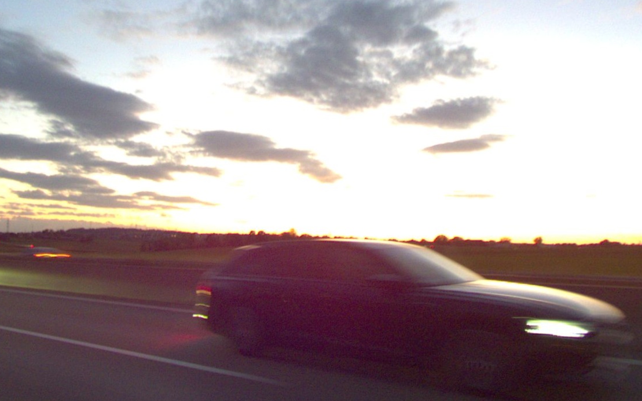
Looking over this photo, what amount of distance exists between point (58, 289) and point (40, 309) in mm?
4114

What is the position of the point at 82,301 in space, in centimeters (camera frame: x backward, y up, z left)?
(-1332, -238, 579)

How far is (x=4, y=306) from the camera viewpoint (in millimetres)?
12159

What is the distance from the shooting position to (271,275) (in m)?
7.38

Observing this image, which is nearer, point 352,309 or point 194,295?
point 352,309

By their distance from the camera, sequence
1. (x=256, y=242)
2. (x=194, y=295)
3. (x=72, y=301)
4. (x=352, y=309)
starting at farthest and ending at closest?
(x=72, y=301)
(x=256, y=242)
(x=194, y=295)
(x=352, y=309)

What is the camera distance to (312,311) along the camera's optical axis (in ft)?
21.8

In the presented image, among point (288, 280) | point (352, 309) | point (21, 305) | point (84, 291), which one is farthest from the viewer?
point (84, 291)

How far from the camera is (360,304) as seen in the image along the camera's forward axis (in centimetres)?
664

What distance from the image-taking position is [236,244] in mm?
8228

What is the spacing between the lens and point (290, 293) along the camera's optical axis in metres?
7.07

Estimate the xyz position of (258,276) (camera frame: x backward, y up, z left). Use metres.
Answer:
(-7.24, -0.94, 0.79)

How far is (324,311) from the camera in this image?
6466 mm

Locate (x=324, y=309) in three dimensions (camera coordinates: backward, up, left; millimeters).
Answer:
(-6471, -1188, -30)

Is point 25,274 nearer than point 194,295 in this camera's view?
No

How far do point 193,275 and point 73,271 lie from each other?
9283mm

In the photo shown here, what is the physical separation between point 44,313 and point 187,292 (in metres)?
4.90

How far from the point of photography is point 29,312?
11.1m

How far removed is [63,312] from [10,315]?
103cm

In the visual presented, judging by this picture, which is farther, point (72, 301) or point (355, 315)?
point (72, 301)

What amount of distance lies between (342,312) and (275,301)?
33.8 inches

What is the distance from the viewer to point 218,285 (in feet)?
24.4

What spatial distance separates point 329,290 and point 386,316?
2.52 feet
